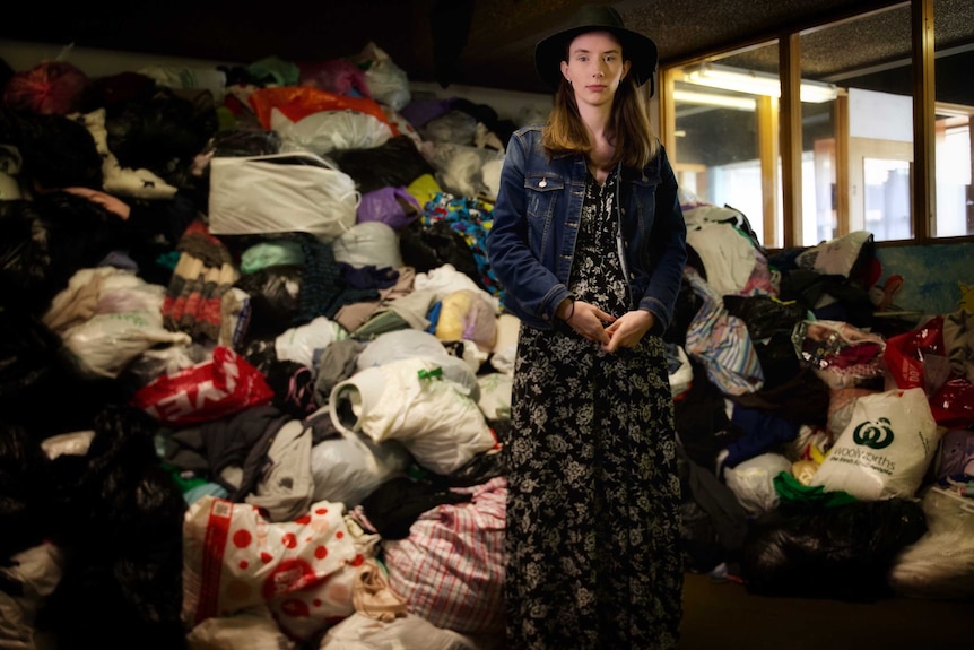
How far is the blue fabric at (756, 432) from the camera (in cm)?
317.6
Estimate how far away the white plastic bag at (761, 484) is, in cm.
303.9
